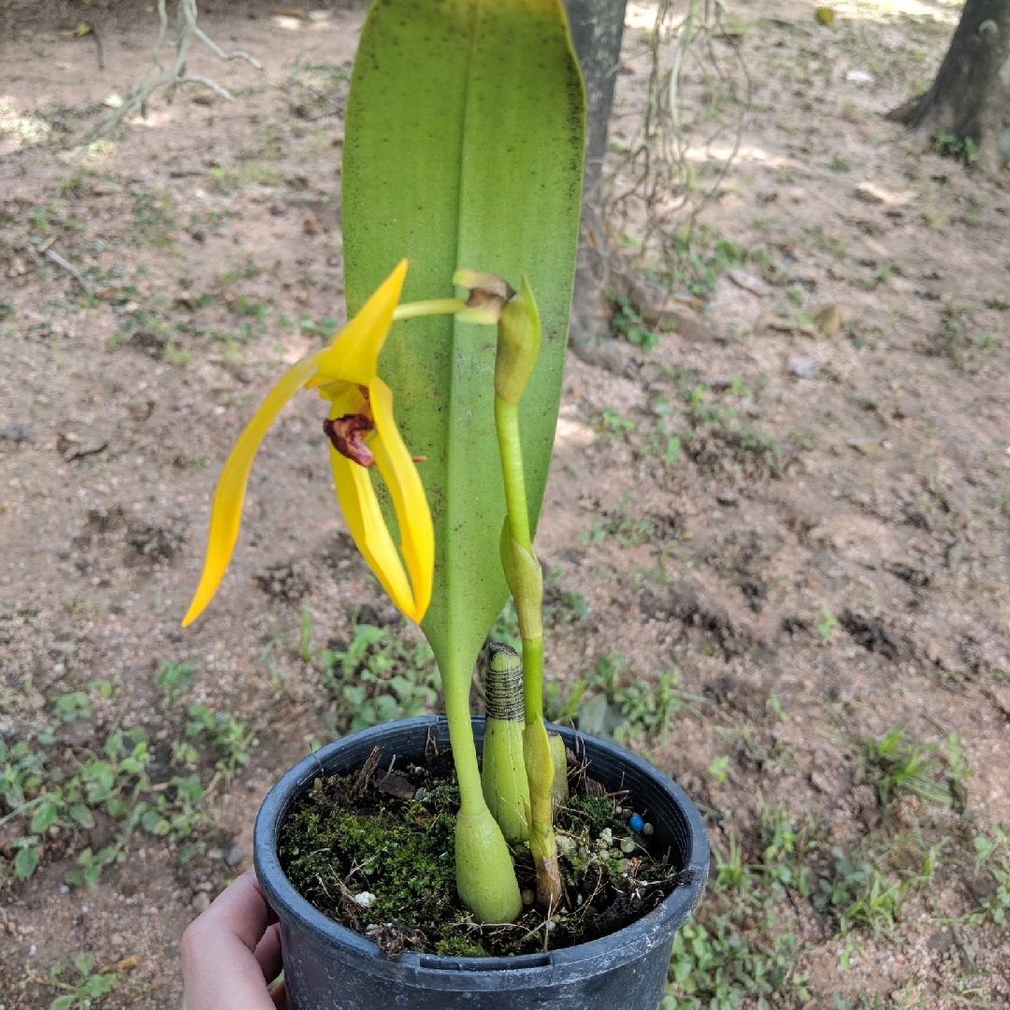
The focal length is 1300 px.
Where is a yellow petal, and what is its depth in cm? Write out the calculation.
Pixel: (238, 483)
Edges: (183, 627), (316, 352)
Span in pixels = √((316 − 183)² + (627 − 352)²) = 305 px
Physical span ≈ 7.2 cm
Depth = focal length × physical span / span in pixels = 1300 × 7.2 / 305 = 30.7 cm
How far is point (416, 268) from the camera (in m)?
0.362
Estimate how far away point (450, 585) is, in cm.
38.3
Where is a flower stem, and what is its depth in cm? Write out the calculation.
Pixel: (526, 581)
Edges: (526, 282), (545, 904)
Span in pixels = √((545 − 526)² + (904 − 282)²) = 622 px
Physical span ≈ 16.6 cm
Depth = focal length × physical span / span in pixels = 1300 × 16.6 / 622 = 34.7 cm
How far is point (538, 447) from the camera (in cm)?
38.2
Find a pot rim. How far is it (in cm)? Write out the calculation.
Pixel: (439, 966)
Edges: (256, 857), (701, 893)
Span in pixels = √((701 − 256)² + (893 − 857)²) = 446 px
Physical span ≈ 12.9 cm
Depth = focal length × physical span / span in pixels = 1300 × 12.9 / 446 = 37.6 cm
